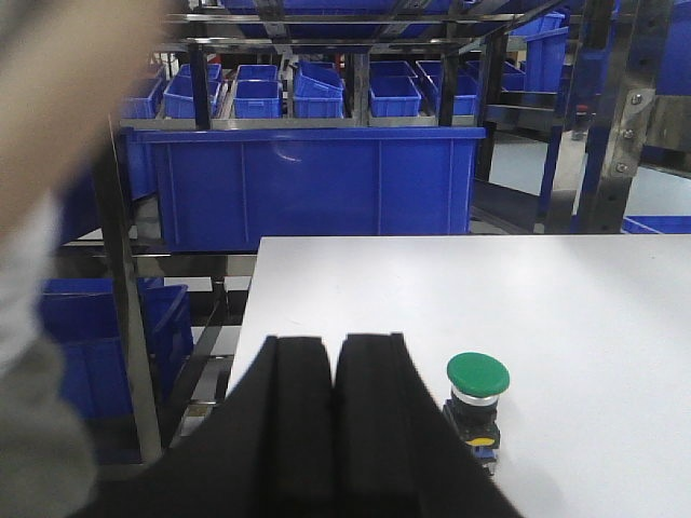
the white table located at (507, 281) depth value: 0.586 meters
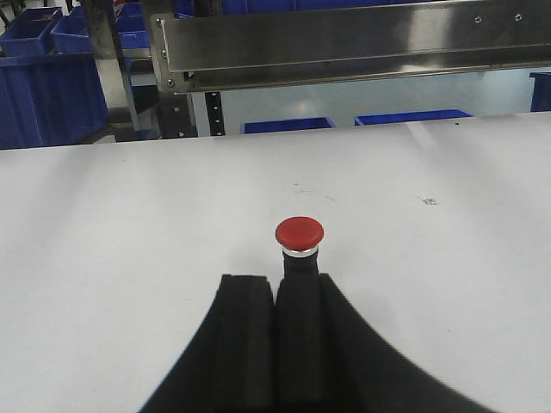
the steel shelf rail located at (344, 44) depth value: 0.601 meters
